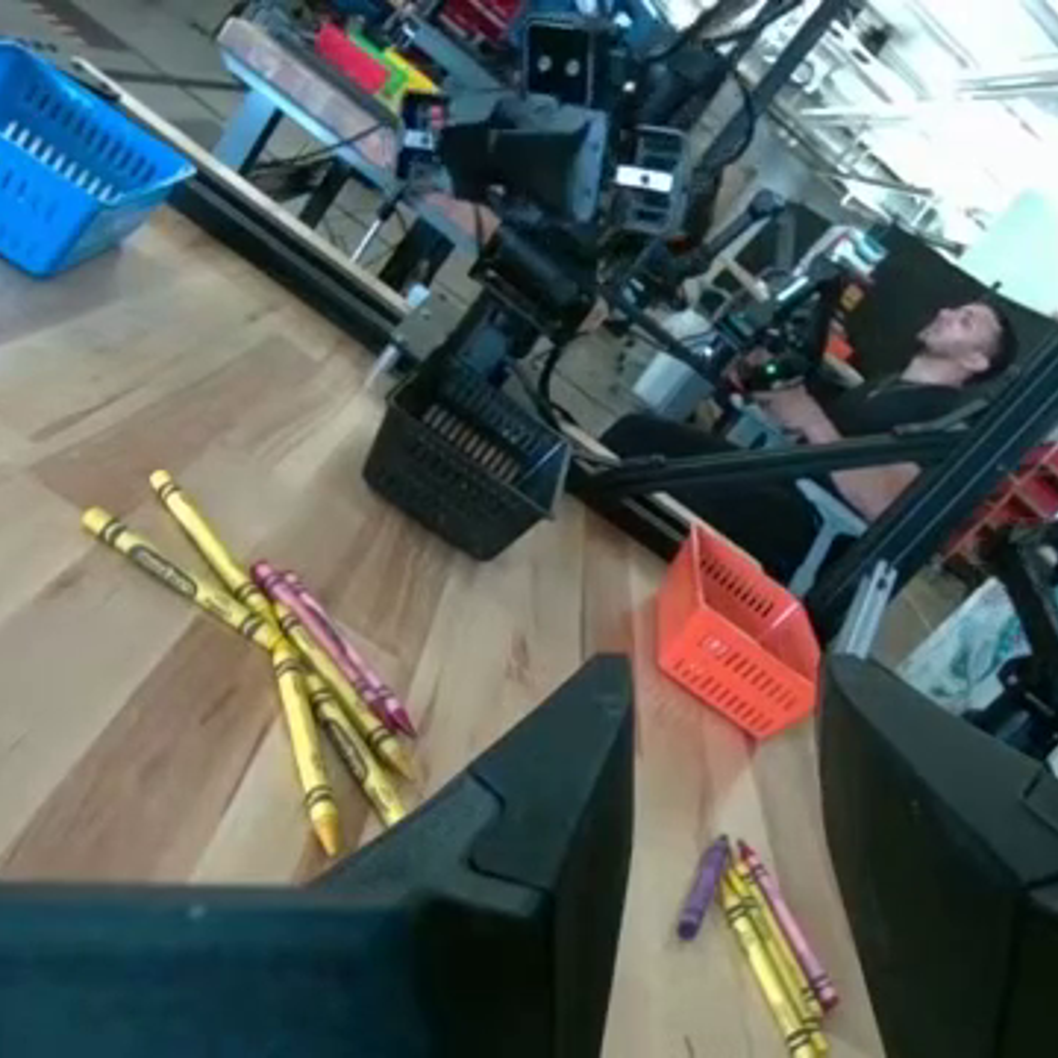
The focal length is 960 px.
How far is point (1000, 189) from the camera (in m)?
4.102
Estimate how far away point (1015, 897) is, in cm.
6.1
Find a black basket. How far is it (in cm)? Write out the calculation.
Position in the image: (439, 480)
Opposite edges: (388, 409), (547, 515)
Size in the image = √((547 - 388)² + (515 - 409)²) = 191 px
Real size ≈ 10.4 cm
Depth = focal length × real size / size in the image = 960 × 10.4 / 191 = 52.3 cm
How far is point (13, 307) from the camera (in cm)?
43.9
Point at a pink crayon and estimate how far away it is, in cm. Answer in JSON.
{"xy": [750, 862], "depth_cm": 48.4}
